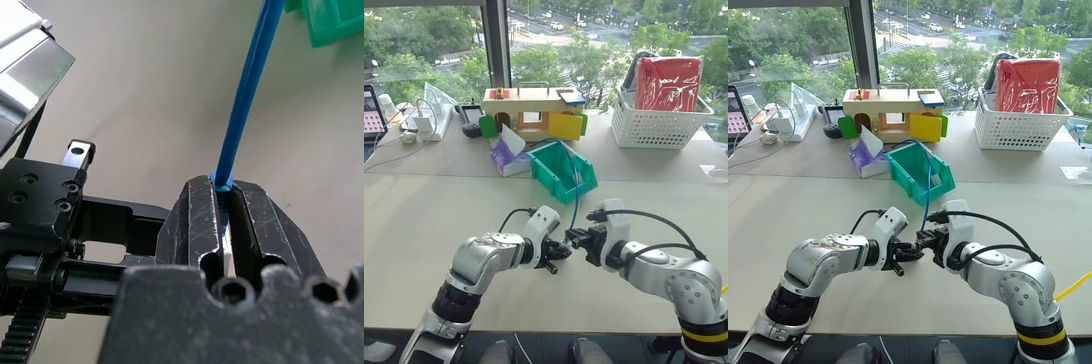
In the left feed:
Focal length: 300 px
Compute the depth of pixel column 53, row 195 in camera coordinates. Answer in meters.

0.113 m.

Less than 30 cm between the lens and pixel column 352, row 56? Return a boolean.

True

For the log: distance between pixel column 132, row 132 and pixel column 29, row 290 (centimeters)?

Looks like 13.1 cm.

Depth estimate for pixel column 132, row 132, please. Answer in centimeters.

I'd estimate 21.6 cm.

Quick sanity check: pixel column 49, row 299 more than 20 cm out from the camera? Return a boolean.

False

